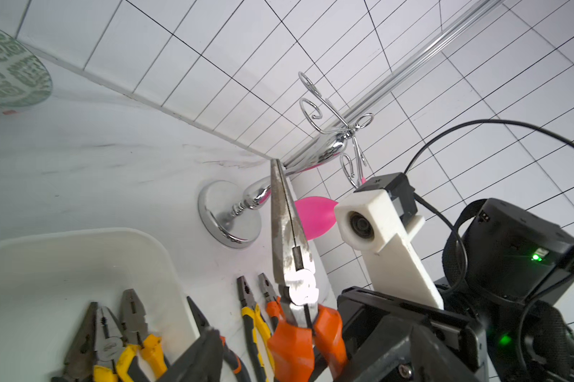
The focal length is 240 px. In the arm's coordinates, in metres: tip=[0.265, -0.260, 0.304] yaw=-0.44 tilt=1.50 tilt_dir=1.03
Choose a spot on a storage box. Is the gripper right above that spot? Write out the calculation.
Storage box: pixel (67, 260)
Going straight down, the gripper lands: below the picture
Offset right in the picture ≈ -0.084 m
Offset up in the picture ≈ 0.133 m
Picture right, in the arm's axes = (cos(yaw), sin(yaw)) = (cos(-0.44), sin(-0.44)) = (0.905, -0.426)
Picture up, in the arm's axes = (-sin(yaw), cos(yaw)) = (0.426, 0.905)
Move = offset right × picture right + offset up × picture up = -0.084 × (0.905, -0.426) + 0.133 × (0.426, 0.905) = (-0.019, 0.156) m
New position = tip + move = (0.265, -0.260) + (-0.019, 0.156) = (0.246, -0.104) m
Length of the move = √((-0.019)² + 0.156²) = 0.157 m
Lined up (within 0.02 m)? 0.157 ≥ 0.02, so no
